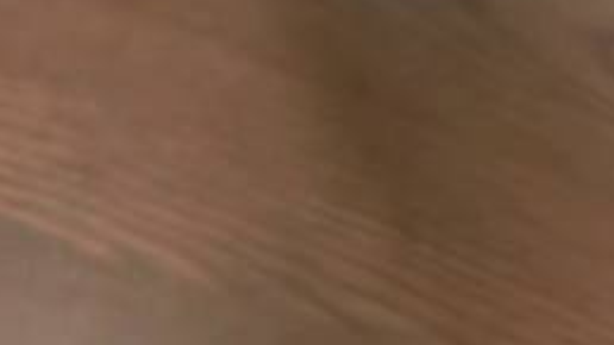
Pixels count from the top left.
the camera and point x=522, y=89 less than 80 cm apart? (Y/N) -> Y
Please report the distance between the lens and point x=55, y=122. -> 46.7 cm
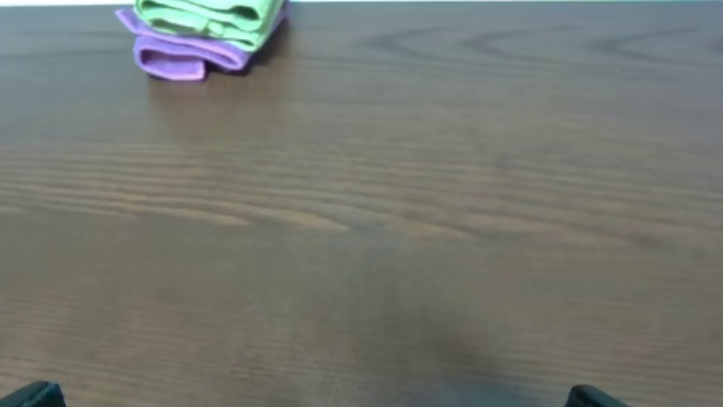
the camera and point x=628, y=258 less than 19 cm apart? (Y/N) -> N
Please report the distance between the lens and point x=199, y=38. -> 44.9 cm
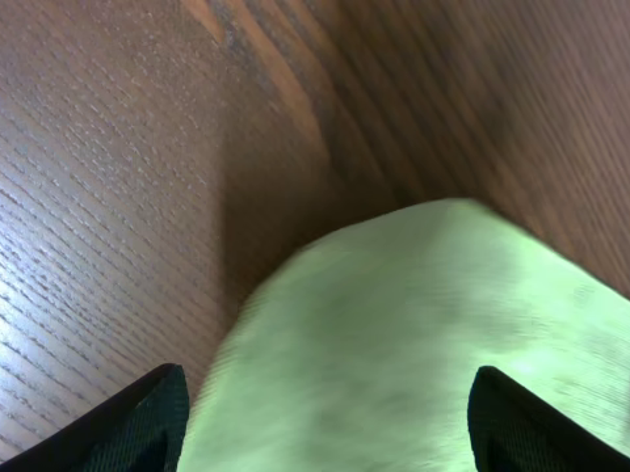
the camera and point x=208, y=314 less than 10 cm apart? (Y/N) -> N
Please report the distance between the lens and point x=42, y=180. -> 14.8 cm
